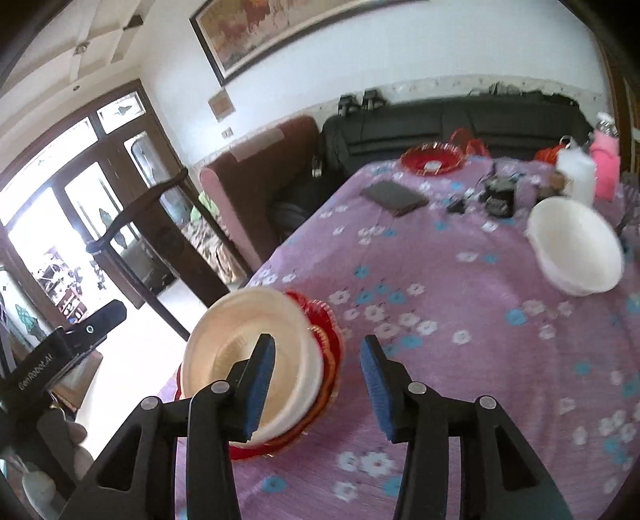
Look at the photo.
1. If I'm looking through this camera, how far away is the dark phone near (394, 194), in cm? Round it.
47 centimetres.
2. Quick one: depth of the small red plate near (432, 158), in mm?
536 millimetres.
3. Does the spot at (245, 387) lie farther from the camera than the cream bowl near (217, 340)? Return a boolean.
False
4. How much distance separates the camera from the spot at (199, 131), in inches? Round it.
89 inches.
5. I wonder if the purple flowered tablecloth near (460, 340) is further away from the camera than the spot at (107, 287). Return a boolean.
False
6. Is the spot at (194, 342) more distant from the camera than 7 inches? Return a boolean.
True
